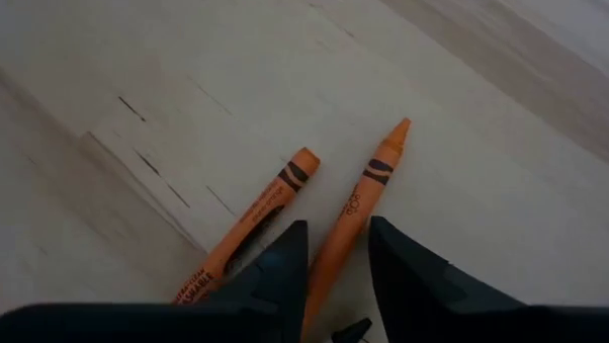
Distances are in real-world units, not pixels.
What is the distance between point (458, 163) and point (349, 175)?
0.035 metres

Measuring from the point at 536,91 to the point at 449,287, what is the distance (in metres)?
0.081

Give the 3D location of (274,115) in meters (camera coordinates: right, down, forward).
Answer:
(-0.010, -0.018, 0.108)

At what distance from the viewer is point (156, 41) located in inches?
4.47

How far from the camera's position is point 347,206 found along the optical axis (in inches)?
3.87

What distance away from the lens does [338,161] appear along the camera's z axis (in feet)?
0.345

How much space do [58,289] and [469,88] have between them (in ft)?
0.481

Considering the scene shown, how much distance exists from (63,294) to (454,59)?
0.482ft

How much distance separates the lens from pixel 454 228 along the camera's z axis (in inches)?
3.96

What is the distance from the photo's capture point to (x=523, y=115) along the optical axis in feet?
0.342

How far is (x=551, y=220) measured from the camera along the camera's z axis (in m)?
0.099

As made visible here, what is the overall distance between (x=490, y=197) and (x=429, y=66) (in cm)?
4.7

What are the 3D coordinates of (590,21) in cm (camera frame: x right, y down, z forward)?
(9.5, -5.0, 10.7)

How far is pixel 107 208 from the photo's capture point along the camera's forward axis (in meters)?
0.107

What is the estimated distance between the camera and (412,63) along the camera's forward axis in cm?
10.8

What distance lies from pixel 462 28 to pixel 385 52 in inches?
1.07

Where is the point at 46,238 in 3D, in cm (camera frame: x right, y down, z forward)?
(-8.3, 2.2, 10.6)

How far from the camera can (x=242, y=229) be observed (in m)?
0.098
